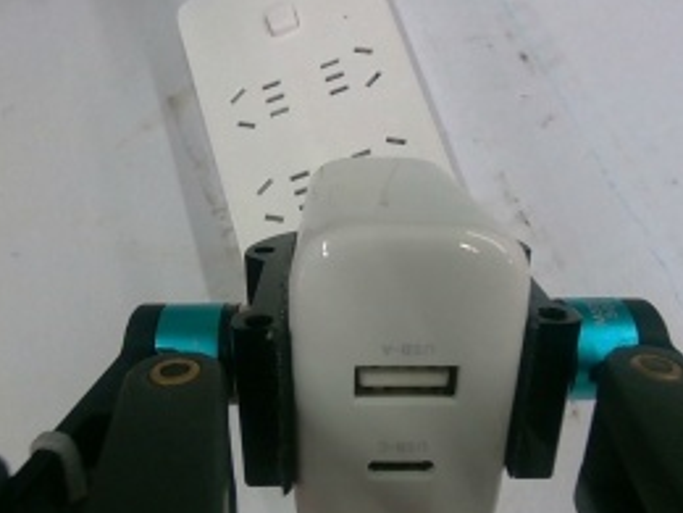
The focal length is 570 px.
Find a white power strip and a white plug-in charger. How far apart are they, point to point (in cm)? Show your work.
White power strip: pixel (306, 82), depth ≈ 22.8 cm
White plug-in charger: pixel (408, 272), depth ≈ 7.7 cm
Offset across the image ≈ 8.8 cm
Depth offset = 22.8 - 7.7 = 15.1 cm
Straight-line distance = √(offset across the image² + depth offset²) = √(8.8² + 15.1²) = 17.5 cm
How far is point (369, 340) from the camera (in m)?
0.081
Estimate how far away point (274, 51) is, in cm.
23.3
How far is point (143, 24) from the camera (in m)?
0.280
